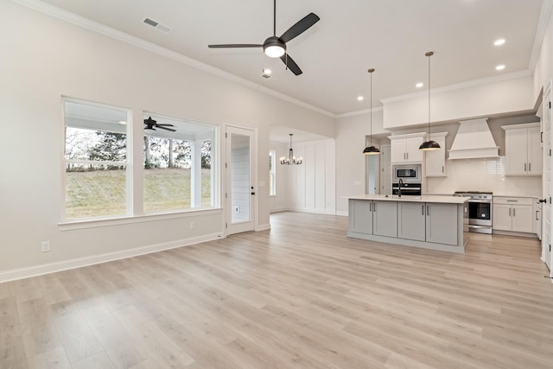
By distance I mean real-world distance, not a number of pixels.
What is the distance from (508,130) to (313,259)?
18.6 ft

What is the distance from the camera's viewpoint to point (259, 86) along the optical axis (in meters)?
6.50

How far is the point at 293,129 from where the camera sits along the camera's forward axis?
7816 millimetres

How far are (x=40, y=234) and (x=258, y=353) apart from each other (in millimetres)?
3509

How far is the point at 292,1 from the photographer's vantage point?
3.45 metres

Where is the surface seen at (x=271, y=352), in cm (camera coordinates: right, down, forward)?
(-4, 125, 194)

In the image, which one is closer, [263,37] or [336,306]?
[336,306]

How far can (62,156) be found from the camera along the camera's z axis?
3729 mm

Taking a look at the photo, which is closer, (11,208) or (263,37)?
(11,208)

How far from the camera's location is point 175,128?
17.2 feet

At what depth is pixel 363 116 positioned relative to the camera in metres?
8.92

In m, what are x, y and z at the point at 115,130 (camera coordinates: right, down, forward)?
(-2.68, -0.91, 4.34)

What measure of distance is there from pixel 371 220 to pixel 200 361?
4534mm

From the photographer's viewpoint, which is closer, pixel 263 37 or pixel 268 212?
pixel 263 37

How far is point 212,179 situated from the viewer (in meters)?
5.75

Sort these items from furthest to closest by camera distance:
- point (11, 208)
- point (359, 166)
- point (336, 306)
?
1. point (359, 166)
2. point (11, 208)
3. point (336, 306)

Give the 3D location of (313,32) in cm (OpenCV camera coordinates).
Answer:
(59, -244, 417)

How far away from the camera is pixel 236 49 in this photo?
4.71 meters

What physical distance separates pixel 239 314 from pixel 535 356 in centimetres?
228

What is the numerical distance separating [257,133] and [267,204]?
1842mm

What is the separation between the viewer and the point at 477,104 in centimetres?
621

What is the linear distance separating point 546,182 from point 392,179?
3.86 m

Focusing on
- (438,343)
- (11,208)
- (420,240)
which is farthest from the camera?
(420,240)
